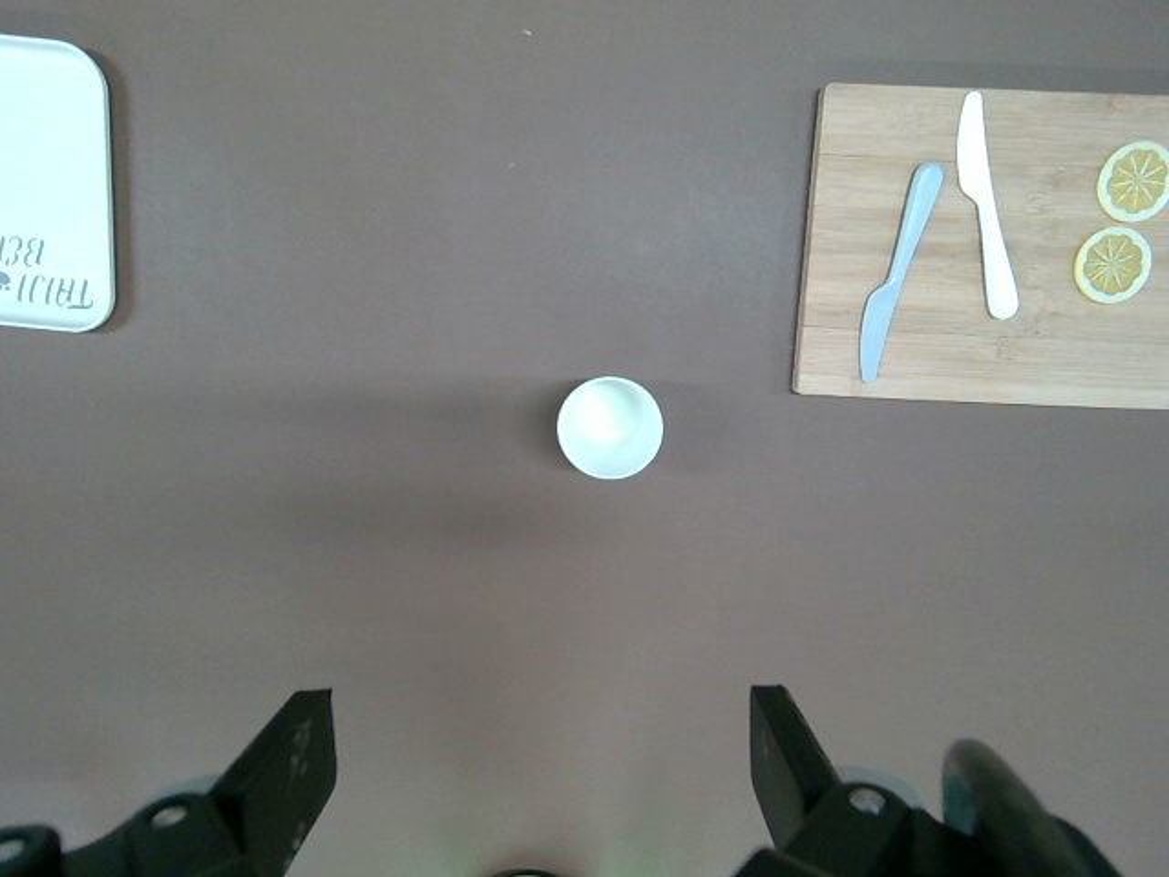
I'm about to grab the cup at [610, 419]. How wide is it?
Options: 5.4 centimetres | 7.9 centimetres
7.9 centimetres
